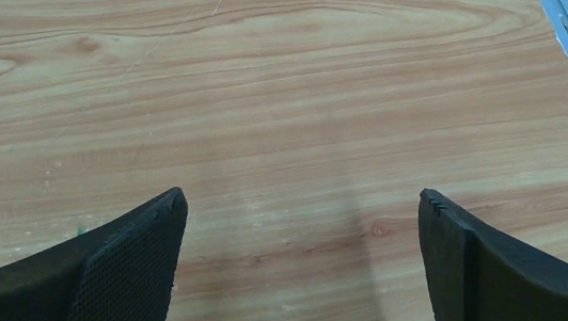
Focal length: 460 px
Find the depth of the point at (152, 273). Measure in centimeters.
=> The depth is 12.1 centimeters.
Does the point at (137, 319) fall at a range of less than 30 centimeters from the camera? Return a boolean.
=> True
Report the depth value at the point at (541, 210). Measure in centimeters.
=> About 21.8 centimeters.
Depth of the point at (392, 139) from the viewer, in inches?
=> Close to 8.8 inches.
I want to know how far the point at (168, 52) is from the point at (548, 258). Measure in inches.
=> Best guess: 7.4 inches.
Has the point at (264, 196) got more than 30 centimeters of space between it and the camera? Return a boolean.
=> False
